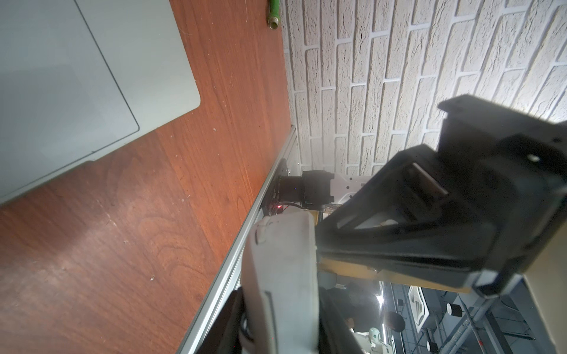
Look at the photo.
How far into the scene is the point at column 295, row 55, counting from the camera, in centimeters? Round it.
60 centimeters
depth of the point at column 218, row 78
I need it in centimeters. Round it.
27 centimeters
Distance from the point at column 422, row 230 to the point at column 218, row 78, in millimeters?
272 millimeters
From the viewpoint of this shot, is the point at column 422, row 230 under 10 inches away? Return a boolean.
true
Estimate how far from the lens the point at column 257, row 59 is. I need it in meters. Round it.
0.39 meters
